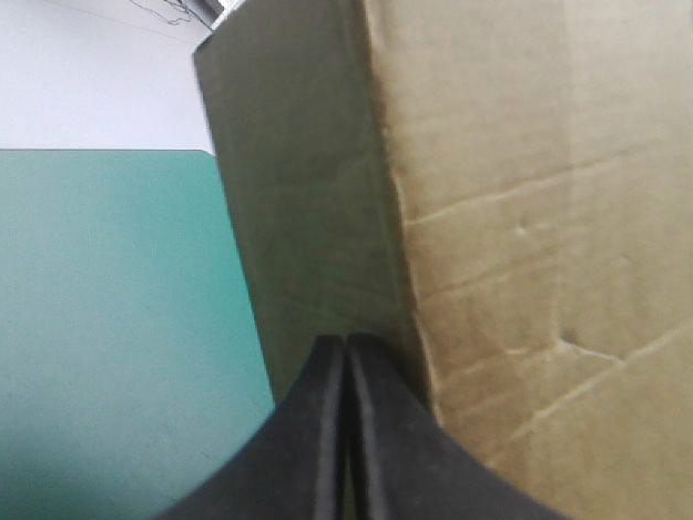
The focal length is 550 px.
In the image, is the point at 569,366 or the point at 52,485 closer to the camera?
the point at 569,366

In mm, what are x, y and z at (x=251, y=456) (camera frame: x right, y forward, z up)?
(-13, 75, -26)

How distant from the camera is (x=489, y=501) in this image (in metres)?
0.063

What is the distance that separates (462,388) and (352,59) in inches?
2.68

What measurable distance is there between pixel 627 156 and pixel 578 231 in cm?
2.3

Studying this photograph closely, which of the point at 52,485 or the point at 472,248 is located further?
the point at 52,485

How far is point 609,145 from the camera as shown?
126mm

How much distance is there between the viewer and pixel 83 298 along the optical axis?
1.445 ft

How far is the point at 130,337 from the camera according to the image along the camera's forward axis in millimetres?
452

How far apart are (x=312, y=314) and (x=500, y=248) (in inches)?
2.07

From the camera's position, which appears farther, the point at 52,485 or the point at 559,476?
the point at 52,485

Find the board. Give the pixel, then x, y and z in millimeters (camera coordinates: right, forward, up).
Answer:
(523,212), at (37, 116, 10)

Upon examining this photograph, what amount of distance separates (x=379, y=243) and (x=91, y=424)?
35.3 cm

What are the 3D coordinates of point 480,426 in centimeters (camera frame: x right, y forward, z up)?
(2.8, 11.7, -3.4)

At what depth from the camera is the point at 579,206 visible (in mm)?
123

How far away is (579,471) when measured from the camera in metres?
0.134

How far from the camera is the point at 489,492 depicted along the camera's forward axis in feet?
0.212

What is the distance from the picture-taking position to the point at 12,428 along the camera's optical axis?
351 mm
